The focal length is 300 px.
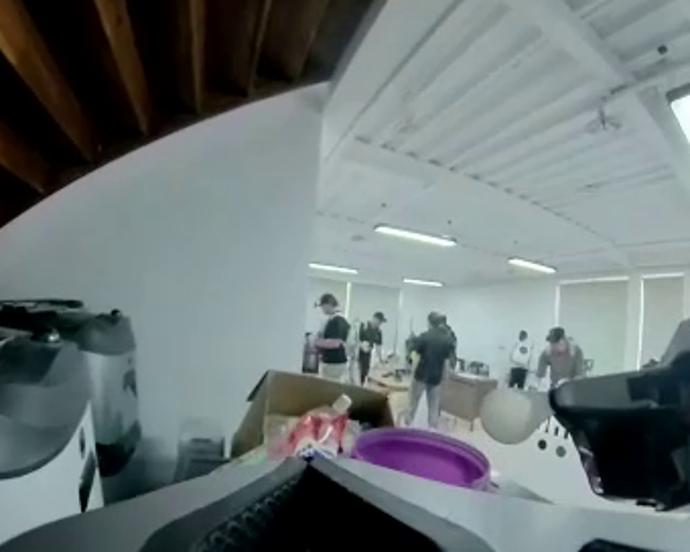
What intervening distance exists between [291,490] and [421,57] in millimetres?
1690

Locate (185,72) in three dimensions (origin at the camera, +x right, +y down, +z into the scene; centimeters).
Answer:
(-61.8, -85.4, 104.3)

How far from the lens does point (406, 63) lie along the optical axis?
1.347m

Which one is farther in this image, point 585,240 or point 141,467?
point 585,240

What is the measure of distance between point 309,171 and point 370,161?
104.2 cm

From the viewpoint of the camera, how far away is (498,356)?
529.2cm

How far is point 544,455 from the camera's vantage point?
236.1cm

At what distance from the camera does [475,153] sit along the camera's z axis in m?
2.481

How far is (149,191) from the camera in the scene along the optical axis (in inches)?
49.52

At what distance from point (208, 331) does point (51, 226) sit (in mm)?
918

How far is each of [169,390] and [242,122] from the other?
140.3 cm

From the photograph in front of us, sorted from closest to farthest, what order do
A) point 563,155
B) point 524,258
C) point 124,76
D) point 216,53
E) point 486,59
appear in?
point 124,76, point 216,53, point 486,59, point 563,155, point 524,258

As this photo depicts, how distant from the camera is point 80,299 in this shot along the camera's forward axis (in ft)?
3.593

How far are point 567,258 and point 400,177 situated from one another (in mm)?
3674

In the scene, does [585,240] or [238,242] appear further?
[585,240]

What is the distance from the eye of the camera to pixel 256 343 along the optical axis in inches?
57.38

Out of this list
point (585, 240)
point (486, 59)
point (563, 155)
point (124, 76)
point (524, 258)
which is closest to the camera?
point (124, 76)

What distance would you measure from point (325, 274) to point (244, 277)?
3340 millimetres

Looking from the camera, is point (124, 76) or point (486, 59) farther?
point (486, 59)

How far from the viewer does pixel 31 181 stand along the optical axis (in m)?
0.901

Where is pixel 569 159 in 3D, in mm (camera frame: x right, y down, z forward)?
(1889, -998, 2290)

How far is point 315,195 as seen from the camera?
5.416 feet

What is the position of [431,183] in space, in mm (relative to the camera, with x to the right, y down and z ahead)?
(808, -863, 2831)
